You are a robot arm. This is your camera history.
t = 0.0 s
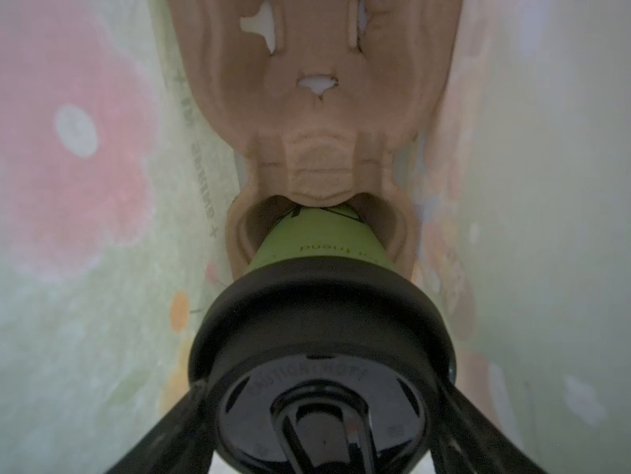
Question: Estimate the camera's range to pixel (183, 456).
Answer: 2.6 in.

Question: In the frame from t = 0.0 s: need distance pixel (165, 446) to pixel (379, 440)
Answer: 2.4 in.

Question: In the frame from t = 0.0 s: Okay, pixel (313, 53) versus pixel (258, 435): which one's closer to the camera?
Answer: Pixel (258, 435).

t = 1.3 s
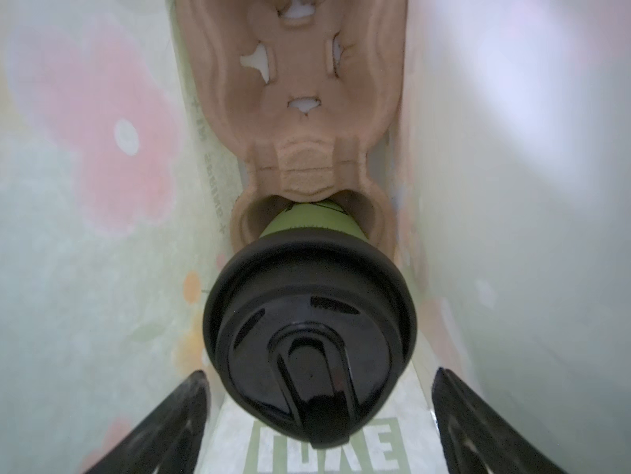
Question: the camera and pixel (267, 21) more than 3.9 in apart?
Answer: Yes.

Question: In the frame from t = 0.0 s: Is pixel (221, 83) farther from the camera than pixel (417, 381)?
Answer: Yes.

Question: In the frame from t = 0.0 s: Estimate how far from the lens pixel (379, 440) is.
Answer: 3.3 in.

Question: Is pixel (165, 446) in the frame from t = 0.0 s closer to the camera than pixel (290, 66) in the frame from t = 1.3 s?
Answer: Yes.

